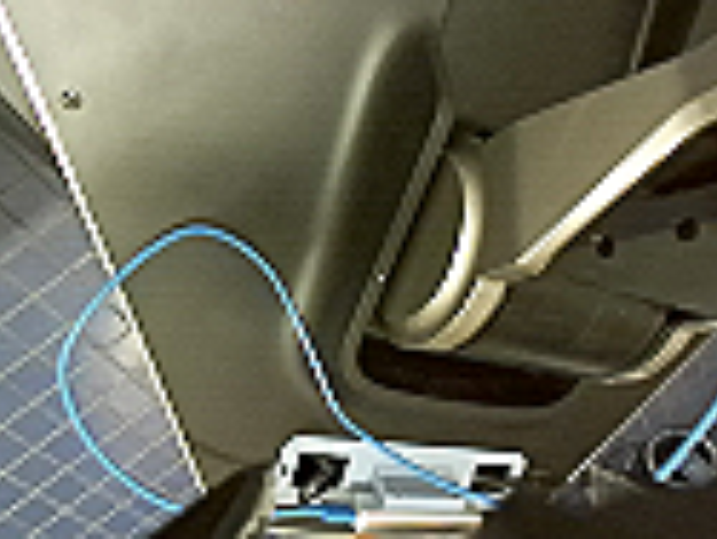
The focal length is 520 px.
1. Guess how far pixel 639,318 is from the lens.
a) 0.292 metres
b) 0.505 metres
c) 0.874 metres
a
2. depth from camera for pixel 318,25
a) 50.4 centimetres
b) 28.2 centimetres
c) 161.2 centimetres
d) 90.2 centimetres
b
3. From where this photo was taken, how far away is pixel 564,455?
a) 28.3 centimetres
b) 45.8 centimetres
b
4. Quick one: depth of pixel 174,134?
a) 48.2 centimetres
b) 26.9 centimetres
b
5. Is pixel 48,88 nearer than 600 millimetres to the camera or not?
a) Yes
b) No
a
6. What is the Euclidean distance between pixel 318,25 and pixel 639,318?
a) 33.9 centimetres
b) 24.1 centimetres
b
